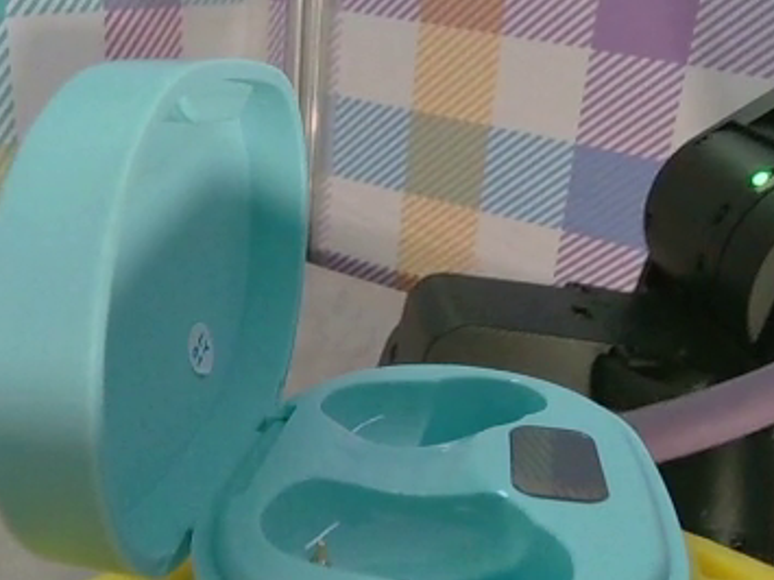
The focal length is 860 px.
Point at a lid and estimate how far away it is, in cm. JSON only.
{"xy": [140, 278], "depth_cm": 7.4}
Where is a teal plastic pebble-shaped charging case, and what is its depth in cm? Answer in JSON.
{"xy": [441, 574], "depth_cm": 7.2}
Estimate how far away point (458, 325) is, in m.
0.214
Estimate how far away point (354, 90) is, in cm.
90.0
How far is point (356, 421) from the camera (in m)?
0.094
